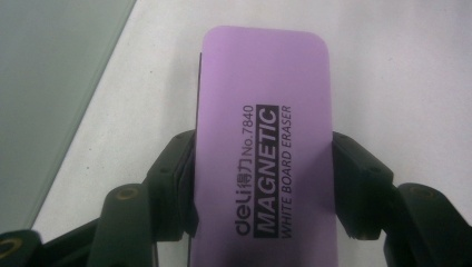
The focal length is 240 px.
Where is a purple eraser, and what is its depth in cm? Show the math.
Position in the image: (264, 190)
Endpoints: (196, 146), (330, 146)
Size in pixels = 330 - 196 = 134 px
Physical size ≈ 4.3 cm
Distance = focal length * physical size / size in pixels = 240 * 4.3 / 134 = 7.7 cm
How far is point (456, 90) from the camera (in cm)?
13.3
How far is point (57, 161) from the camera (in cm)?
10.4
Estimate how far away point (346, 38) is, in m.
0.13
